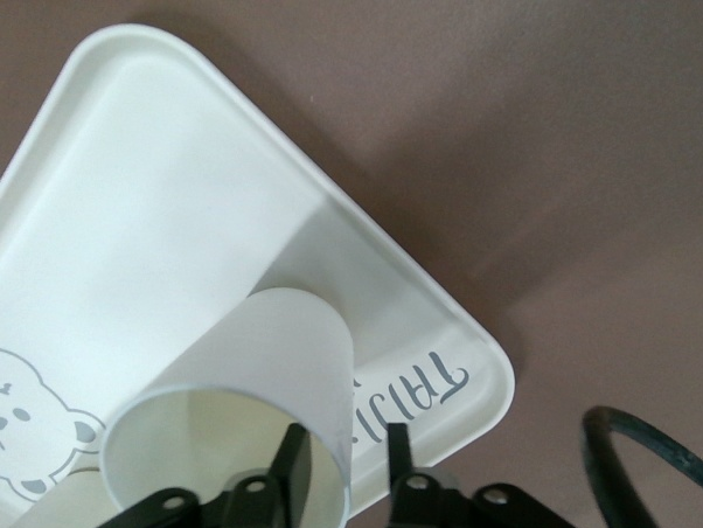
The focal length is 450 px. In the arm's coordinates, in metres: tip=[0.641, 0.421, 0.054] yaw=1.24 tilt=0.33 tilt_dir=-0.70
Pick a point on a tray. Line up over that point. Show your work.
Tray: pixel (174, 222)
Going straight down, the gripper lands at: (346, 446)
Gap right in the picture ≈ -0.078 m
Gap up in the picture ≈ 0.068 m
Picture right, in the arm's axes = (cos(yaw), sin(yaw)) = (cos(1.24), sin(1.24)) = (0.325, 0.946)
Picture up, in the arm's axes = (-sin(yaw), cos(yaw)) = (-0.946, 0.325)
Move = gap right · picture right + gap up · picture up = -0.078 · (0.325, 0.946) + 0.068 · (-0.946, 0.325) = (-0.090, -0.052) m
Target = tip + move = (0.641, 0.421) + (-0.090, -0.052) = (0.551, 0.369) m
Length of the move = √((-0.090)² + (-0.052)²) = 0.104 m
Lined up to begin with (within 0.02 m)? 0.104 ≥ 0.02, so no
